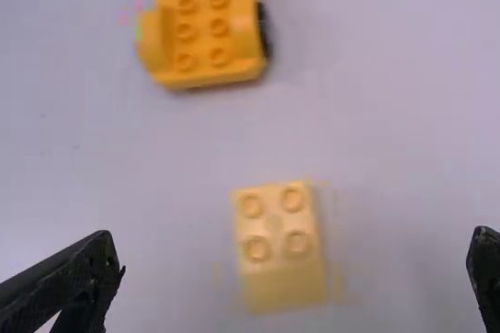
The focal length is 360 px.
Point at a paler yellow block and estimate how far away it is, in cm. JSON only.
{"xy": [280, 261], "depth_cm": 13.2}
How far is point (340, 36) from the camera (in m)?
0.185
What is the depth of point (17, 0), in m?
0.222
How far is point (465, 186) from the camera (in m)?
0.152
